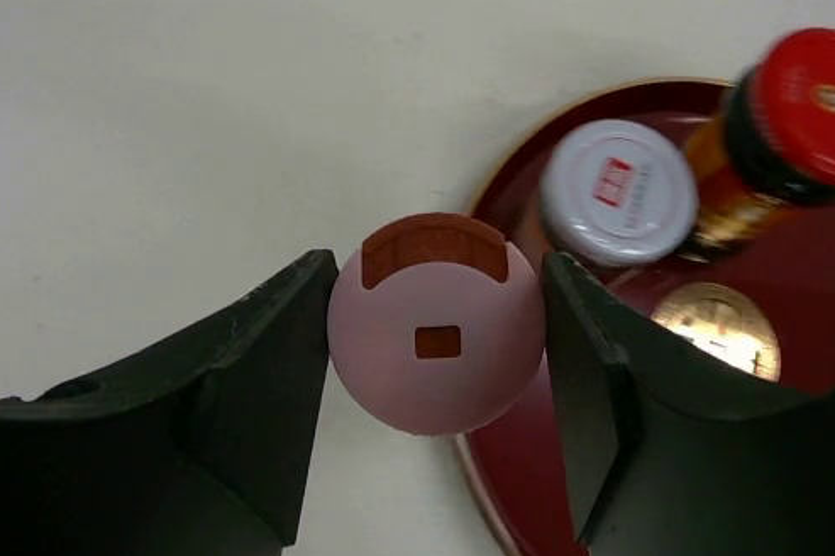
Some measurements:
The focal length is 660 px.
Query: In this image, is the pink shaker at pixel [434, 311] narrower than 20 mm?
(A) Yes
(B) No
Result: B
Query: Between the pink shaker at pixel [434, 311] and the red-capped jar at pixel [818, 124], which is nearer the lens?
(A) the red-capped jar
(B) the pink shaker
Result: B
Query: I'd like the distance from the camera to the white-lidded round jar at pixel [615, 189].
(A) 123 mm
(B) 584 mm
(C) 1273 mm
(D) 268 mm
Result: D
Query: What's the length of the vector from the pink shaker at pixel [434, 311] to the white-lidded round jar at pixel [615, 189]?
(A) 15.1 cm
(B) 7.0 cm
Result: A
